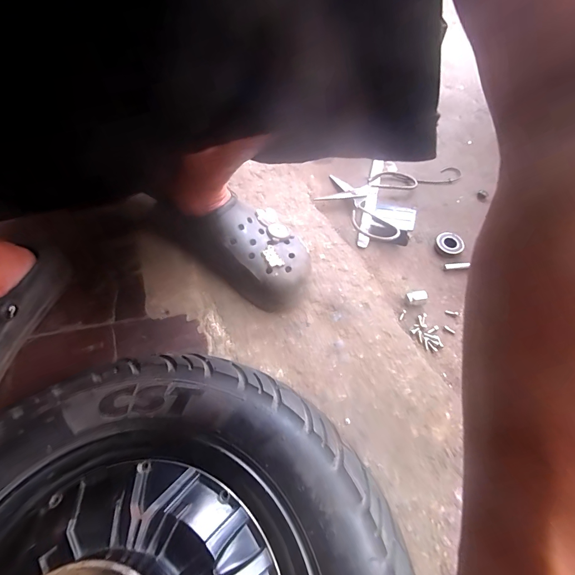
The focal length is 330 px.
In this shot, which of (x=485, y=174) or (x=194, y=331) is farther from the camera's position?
(x=485, y=174)

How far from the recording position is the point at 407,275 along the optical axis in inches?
19.59

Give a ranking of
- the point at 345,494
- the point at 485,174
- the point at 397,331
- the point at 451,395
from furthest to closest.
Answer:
the point at 485,174, the point at 397,331, the point at 451,395, the point at 345,494

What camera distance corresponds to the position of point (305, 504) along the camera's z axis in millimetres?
239

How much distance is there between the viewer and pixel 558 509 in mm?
86

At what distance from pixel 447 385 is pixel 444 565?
171mm

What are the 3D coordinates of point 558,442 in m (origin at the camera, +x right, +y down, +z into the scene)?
(0.072, 0.041, 0.088)

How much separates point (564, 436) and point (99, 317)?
44.3 cm

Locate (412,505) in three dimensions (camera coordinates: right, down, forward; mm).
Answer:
(121, 209, 323)

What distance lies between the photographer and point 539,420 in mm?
94

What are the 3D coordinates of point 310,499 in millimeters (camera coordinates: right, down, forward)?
(16, 149, 239)

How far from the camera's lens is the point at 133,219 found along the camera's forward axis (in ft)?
1.535

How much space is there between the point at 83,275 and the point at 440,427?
18.37 inches

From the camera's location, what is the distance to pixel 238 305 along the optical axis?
42.2 cm

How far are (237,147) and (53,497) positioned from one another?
305 millimetres

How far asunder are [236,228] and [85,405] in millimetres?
228

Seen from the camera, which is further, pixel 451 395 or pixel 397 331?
pixel 397 331

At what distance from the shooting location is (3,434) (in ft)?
0.898

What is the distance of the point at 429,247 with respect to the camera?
528 millimetres

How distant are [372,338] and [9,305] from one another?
1.347 ft

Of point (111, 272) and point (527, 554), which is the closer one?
point (527, 554)

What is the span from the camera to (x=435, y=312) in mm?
467

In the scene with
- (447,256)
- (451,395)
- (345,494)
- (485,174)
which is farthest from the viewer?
(485,174)
